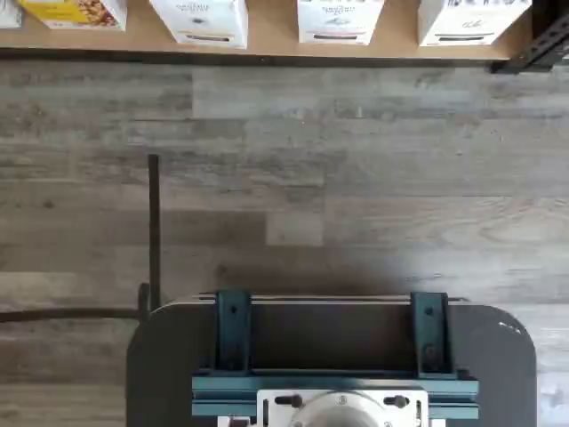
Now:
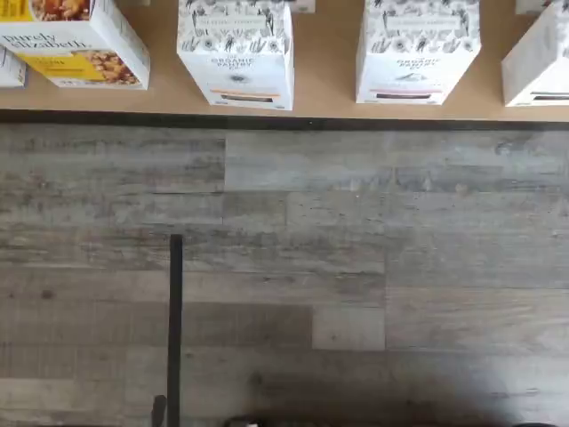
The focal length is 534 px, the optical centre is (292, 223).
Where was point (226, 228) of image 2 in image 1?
[194, 149]
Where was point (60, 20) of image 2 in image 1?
out of view
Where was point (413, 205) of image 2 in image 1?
[348, 130]
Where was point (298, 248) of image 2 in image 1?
[254, 166]
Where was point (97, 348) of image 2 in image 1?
[91, 247]
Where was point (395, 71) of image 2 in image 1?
[323, 16]
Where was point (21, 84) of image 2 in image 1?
[19, 25]
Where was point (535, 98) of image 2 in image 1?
[440, 39]
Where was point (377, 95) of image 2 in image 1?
[314, 36]
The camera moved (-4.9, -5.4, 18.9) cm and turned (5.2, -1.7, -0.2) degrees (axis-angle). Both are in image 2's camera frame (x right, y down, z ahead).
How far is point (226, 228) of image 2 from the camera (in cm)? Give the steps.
In image 1: (194, 149)
Lens distortion: small
With the camera's turn undone = (194, 149) rotated by (-5.2, 1.7, 0.2) degrees = (211, 198)
Parallax in y = 198 - 228 = -30 px
Pixels from centre = 198 - 223 = -25 px
Depth = (focal length * move down - pixels from centre * move ahead) / parallax = (534 * (-5.4) - (-25) * 18.9) / (-30) = (-2883.6 - (-472.5)) / (-30) = -2411.1 / (-30) = 80.4 cm
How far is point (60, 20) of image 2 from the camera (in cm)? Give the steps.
In image 1: out of view, so can't triangulate
Depth ~ 57.9 cm
